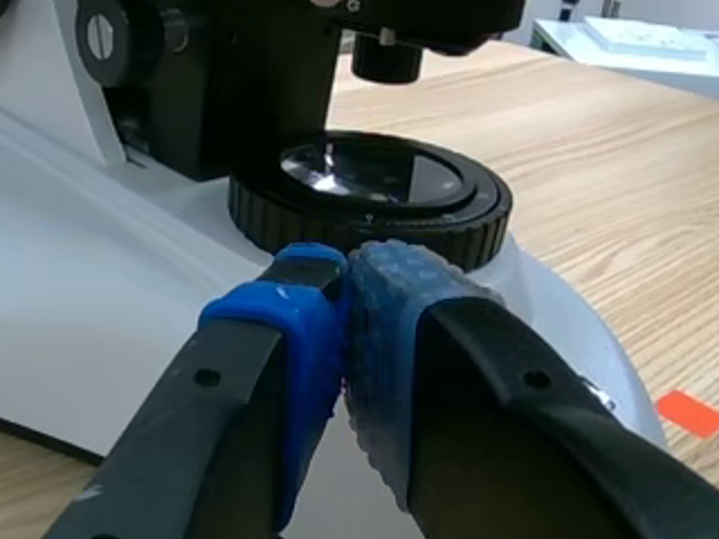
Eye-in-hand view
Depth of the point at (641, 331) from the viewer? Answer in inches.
It's roughly 13.4 inches from the lens.

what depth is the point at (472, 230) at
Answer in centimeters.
Looks like 18.7 centimeters.

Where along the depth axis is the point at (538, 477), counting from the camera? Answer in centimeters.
8.3 centimeters from the camera.

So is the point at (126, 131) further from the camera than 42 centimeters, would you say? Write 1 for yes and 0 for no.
0

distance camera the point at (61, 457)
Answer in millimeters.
230 millimeters from the camera.

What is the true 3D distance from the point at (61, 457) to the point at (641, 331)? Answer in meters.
Straight line: 0.216 meters.

